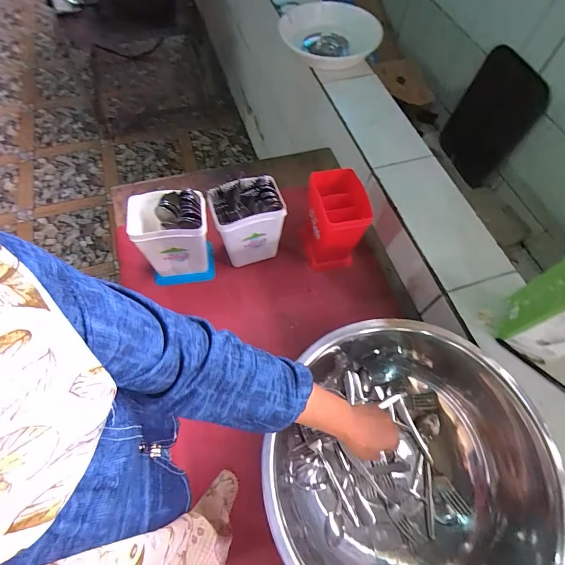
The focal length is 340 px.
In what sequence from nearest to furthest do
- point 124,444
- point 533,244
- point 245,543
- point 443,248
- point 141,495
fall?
point 124,444
point 141,495
point 245,543
point 443,248
point 533,244

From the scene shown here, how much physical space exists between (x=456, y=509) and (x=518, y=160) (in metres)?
1.51

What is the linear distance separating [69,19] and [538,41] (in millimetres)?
1862

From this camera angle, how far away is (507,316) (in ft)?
1.76

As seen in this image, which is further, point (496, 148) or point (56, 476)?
point (496, 148)

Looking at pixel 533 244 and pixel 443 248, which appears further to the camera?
pixel 533 244

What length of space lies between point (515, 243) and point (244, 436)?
1.53m

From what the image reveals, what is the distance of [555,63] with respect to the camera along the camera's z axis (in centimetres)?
133.2

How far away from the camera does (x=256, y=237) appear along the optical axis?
62.1cm

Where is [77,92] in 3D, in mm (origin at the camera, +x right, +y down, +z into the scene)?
(-1065, -990, 1753)

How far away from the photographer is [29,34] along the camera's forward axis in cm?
191.8

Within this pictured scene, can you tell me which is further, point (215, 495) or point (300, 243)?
point (300, 243)

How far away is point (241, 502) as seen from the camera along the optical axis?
52.5 centimetres

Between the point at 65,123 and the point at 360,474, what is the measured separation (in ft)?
6.81

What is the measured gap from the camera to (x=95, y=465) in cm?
22.7

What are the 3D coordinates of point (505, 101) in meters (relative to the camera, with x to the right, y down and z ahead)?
(1.057, -0.859, 1.602)

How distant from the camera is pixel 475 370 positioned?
19.74 inches

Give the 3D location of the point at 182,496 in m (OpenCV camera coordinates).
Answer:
(-0.134, 0.286, 0.450)

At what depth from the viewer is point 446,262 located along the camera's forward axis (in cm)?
60.1

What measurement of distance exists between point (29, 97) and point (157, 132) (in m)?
0.73

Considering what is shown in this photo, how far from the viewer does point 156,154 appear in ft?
5.50

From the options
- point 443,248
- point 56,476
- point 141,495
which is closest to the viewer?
point 56,476

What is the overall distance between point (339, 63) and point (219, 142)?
3.300ft
